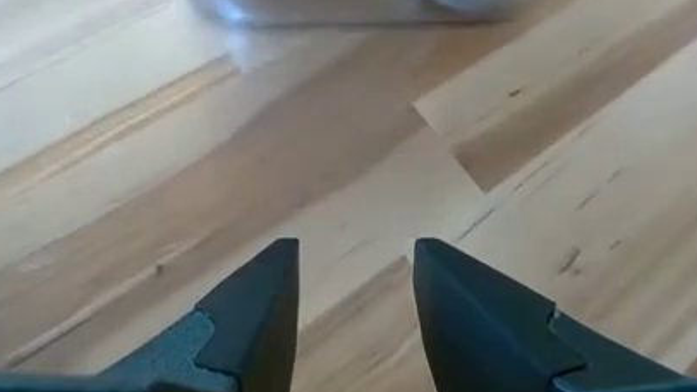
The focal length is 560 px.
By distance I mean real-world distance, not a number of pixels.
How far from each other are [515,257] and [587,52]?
0.328 feet

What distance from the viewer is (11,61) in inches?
7.43

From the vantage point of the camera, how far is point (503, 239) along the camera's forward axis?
203 mm

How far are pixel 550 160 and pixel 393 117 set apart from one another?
2.46 inches

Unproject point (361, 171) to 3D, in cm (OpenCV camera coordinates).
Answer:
(0.4, -0.9, 20.1)

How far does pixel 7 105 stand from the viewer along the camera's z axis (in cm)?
18.3

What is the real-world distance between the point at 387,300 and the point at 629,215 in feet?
0.331

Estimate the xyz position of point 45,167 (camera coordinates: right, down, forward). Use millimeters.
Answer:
(-101, -9, 179)

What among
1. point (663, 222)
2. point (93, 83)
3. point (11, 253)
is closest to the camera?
point (11, 253)

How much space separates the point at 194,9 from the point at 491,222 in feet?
0.453

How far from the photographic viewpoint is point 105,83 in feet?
0.632

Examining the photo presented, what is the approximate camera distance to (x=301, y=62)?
0.692 ft

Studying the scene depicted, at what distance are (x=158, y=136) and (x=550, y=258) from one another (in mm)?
145

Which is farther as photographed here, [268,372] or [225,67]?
[225,67]

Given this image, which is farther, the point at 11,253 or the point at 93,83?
the point at 93,83

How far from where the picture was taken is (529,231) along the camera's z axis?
0.206 m

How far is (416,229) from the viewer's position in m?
0.197

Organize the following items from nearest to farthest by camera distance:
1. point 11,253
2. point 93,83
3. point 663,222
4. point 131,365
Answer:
point 131,365 → point 11,253 → point 93,83 → point 663,222

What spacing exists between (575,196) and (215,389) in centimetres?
19.1

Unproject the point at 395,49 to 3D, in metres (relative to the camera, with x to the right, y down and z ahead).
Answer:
(0.019, -0.059, 0.221)

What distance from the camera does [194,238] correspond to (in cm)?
18.1

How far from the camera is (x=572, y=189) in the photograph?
8.46 inches

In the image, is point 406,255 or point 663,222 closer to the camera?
point 406,255
